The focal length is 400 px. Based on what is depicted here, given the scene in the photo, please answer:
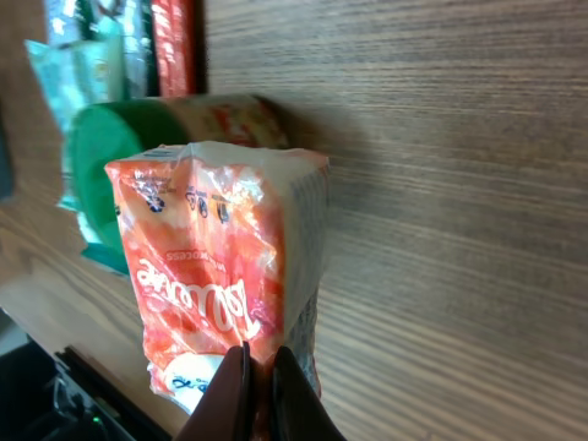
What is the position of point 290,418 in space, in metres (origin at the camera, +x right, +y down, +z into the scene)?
(-0.001, 0.031, 0.061)

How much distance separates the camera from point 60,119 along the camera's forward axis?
247 millimetres

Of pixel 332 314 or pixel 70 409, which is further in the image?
pixel 70 409

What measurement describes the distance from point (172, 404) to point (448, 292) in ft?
0.981

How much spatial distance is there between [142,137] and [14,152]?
405 mm

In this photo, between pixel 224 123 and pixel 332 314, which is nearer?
pixel 224 123

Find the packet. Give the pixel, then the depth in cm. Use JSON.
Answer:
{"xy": [216, 250], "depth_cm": 9.2}

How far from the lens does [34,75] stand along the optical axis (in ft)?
1.150

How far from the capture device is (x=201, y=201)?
90 mm

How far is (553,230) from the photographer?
0.473 feet

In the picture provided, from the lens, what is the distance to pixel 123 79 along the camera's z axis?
0.235 metres

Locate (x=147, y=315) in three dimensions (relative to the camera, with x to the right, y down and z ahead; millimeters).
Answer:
(-41, 27, 109)

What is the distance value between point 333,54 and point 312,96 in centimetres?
2.0

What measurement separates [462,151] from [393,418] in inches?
5.51

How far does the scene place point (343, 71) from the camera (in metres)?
0.173

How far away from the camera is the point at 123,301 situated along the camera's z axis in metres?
0.365

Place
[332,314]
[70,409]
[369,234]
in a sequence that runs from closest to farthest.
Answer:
1. [369,234]
2. [332,314]
3. [70,409]

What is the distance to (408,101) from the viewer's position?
0.160m
